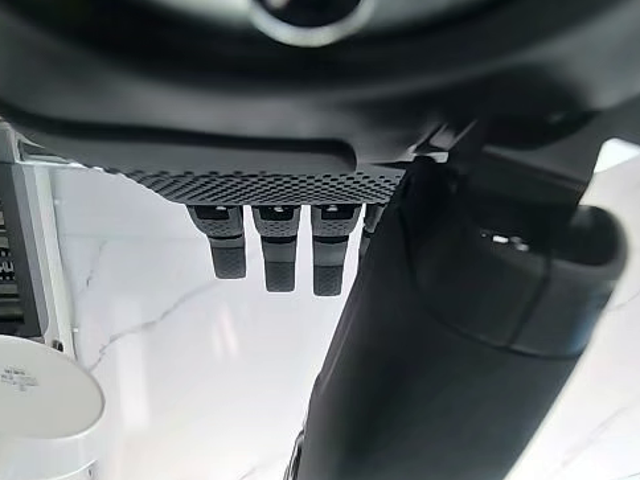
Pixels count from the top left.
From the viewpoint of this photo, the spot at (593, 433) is 41 inches away.
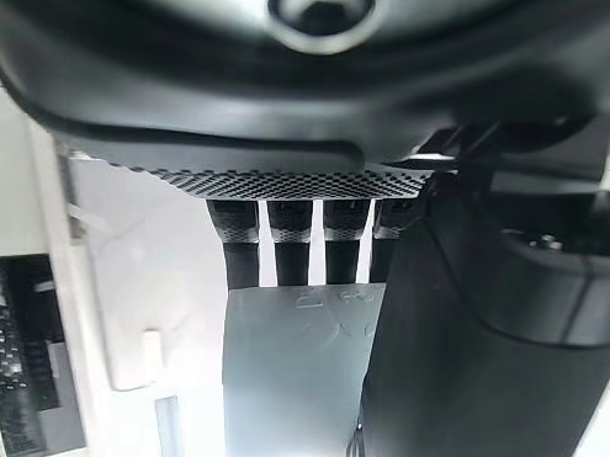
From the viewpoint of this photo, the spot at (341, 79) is 2 inches away.
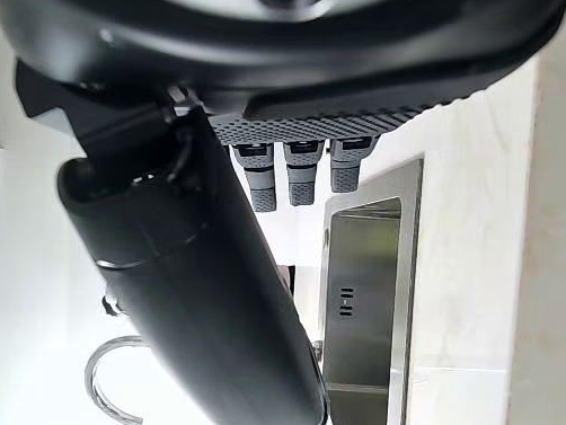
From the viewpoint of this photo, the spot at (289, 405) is 3 inches away.
